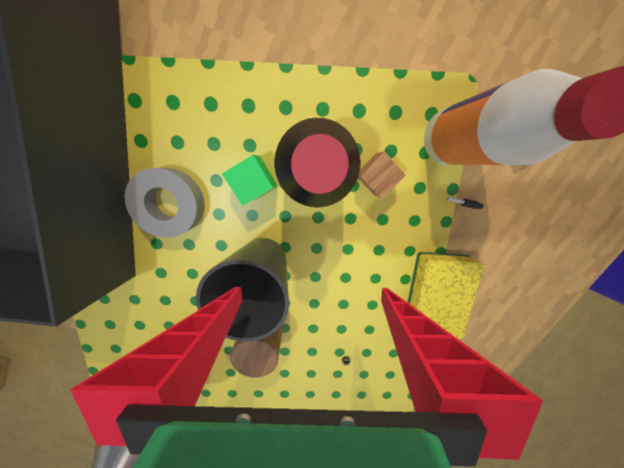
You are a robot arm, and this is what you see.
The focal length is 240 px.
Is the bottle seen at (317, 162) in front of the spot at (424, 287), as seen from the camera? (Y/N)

Y

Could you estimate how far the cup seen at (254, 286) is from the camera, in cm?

25.4 centimeters

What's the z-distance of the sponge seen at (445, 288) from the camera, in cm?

25.2 centimeters

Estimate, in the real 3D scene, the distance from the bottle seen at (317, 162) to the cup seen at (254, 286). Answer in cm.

17.0 centimeters

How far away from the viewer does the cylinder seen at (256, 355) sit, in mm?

245 millimeters

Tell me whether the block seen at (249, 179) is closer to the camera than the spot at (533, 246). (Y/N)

Y

